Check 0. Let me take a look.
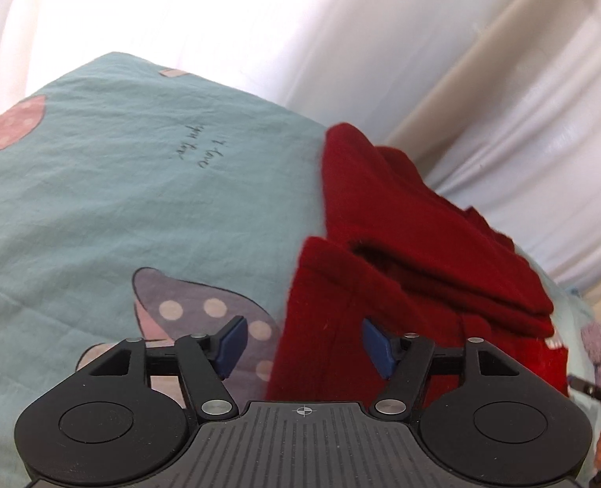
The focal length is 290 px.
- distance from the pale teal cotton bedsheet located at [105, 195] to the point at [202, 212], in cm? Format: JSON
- {"estimate_cm": 8.5}
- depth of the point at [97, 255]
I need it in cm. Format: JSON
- {"estimate_cm": 17.4}
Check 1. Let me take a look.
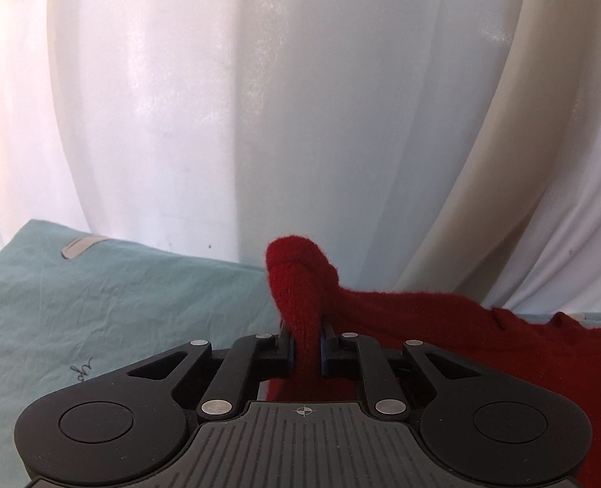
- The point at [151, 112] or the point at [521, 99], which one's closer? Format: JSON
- {"estimate": "point at [521, 99]"}
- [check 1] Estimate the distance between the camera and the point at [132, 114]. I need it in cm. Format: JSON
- {"estimate_cm": 20.6}
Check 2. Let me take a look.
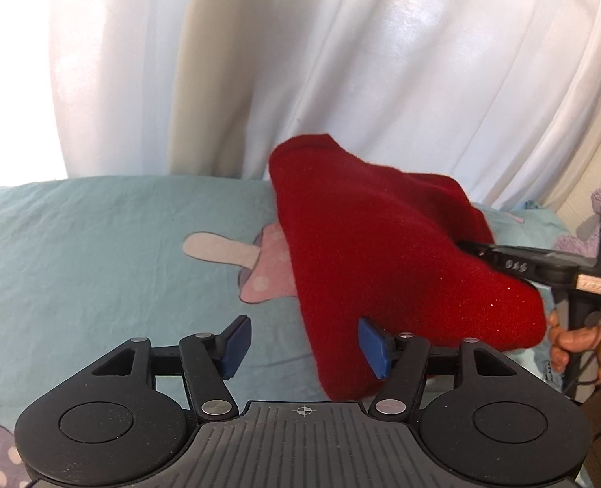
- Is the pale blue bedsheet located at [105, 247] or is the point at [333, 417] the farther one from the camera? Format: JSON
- {"estimate": "pale blue bedsheet located at [105, 247]"}
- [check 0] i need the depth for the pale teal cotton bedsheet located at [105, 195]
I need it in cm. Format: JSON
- {"estimate_cm": 20.5}
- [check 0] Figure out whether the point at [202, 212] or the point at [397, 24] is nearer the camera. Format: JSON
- {"estimate": "point at [202, 212]"}
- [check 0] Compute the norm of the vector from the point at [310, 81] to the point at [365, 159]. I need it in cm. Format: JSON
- {"estimate_cm": 17.7}
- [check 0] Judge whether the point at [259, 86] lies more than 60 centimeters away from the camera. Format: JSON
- {"estimate": false}
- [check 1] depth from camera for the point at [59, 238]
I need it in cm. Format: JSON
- {"estimate_cm": 27.2}
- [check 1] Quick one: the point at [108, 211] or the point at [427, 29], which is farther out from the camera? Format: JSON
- {"estimate": "point at [108, 211]"}
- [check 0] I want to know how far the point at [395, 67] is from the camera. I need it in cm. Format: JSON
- {"estimate_cm": 36.9}
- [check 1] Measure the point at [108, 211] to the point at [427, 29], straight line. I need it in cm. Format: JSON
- {"estimate_cm": 33.8}
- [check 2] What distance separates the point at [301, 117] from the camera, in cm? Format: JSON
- {"estimate_cm": 36.1}
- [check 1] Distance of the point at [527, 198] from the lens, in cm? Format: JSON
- {"estimate_cm": 18.9}
